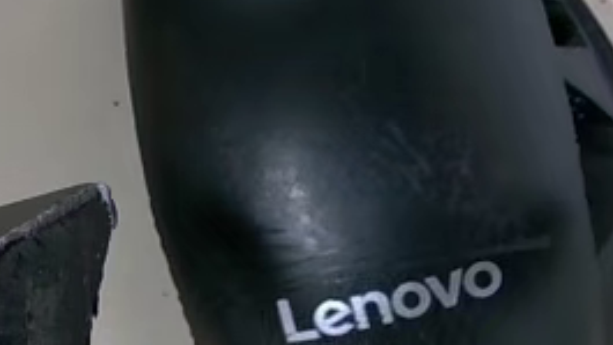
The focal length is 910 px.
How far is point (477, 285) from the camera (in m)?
0.105
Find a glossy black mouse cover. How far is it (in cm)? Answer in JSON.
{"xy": [403, 167], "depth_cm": 10.9}
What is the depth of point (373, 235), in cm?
10.6
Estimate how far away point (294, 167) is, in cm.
11.1
